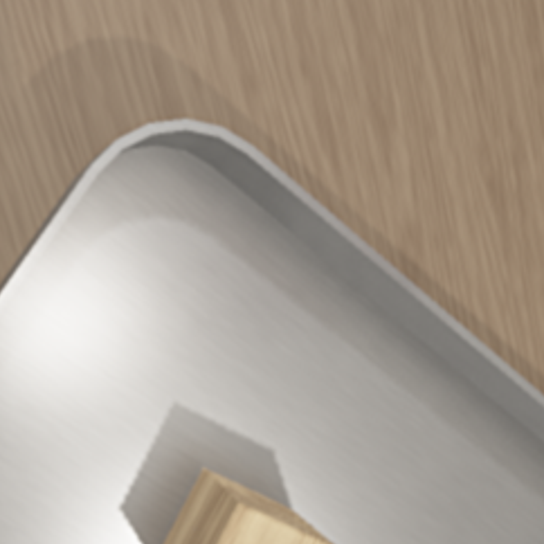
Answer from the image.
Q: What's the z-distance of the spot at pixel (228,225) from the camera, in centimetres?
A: Approximately 25 centimetres.
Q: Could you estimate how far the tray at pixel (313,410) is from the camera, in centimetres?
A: Close to 27 centimetres.
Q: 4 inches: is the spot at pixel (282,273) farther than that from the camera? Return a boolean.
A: true
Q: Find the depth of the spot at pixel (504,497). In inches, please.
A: I'd say 12 inches.
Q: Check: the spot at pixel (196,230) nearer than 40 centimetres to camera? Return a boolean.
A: true
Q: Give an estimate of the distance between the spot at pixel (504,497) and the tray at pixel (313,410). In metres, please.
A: Close to 0.09 metres.
